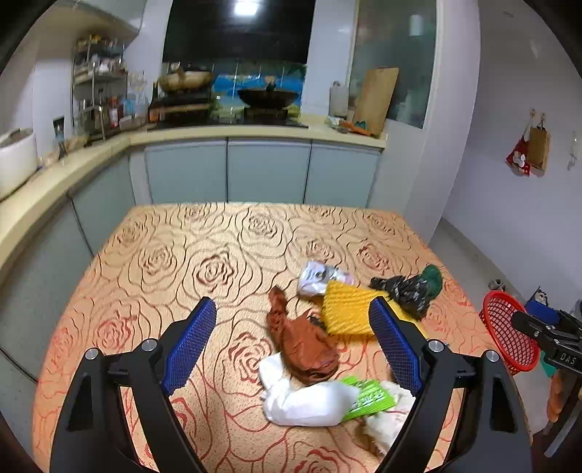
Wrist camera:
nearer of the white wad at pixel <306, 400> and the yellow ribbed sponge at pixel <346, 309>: The white wad.
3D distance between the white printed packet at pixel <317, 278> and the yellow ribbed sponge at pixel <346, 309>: 5.5 cm.
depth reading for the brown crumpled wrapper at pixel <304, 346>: 17.9 cm.
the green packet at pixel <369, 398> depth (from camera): 15.0 cm.
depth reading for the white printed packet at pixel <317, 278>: 27.5 cm.
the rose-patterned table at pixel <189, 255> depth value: 32.6 cm.
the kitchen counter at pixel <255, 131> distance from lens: 82.9 cm.
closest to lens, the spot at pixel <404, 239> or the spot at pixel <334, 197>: The spot at pixel <404, 239>.
